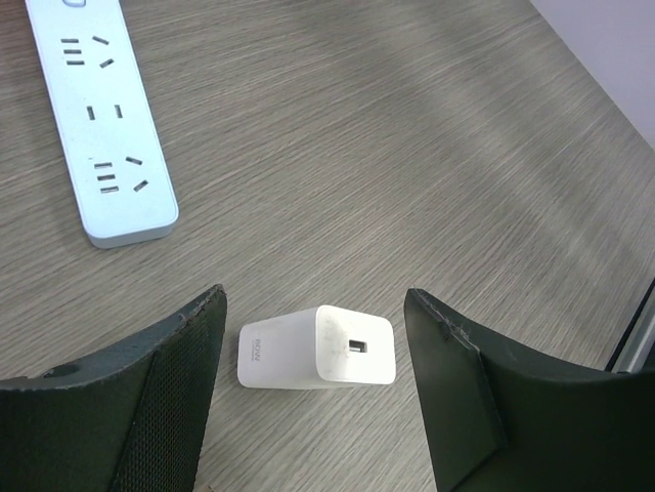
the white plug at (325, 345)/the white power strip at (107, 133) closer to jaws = The white plug.
